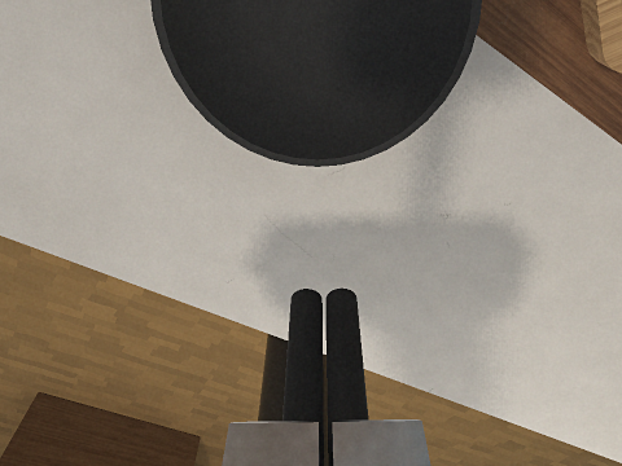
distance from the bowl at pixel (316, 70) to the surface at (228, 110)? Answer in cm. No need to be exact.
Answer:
4 centimetres
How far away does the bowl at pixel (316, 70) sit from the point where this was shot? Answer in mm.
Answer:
173 millimetres
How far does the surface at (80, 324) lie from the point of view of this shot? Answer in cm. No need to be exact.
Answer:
128 centimetres
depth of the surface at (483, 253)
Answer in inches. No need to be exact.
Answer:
9 inches
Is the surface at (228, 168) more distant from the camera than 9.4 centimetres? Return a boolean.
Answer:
true
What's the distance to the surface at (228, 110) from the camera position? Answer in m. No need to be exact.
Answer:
0.17 metres
